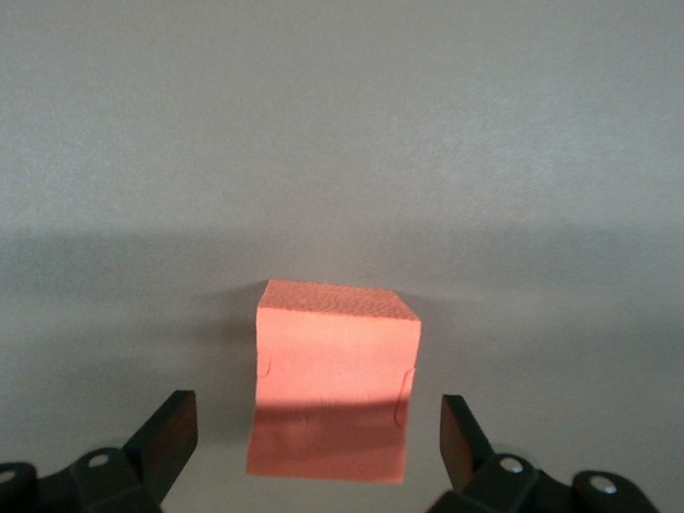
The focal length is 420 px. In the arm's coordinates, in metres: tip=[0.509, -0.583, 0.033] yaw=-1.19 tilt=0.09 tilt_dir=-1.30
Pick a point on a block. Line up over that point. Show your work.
Block: at (333, 379)
Where the gripper would land: (319, 417)
Gap right in the picture ≈ 0.005 m
Gap up in the picture ≈ 0.024 m
Picture right, in the arm's axes = (cos(yaw), sin(yaw)) = (cos(-1.19), sin(-1.19)) = (0.372, -0.928)
Picture up, in the arm's axes = (-sin(yaw), cos(yaw)) = (0.928, 0.372)
Move = gap right × picture right + gap up × picture up = 0.005 × (0.372, -0.928) + 0.024 × (0.928, 0.372) = (0.024, 0.004) m
New position = tip + move = (0.509, -0.583) + (0.024, 0.004) = (0.533, -0.579) m
Distance to move = √(0.024² + 0.004²) = 0.024 m
Lined up to begin with (within 0.02 m)? 0.024 ≥ 0.02, so no
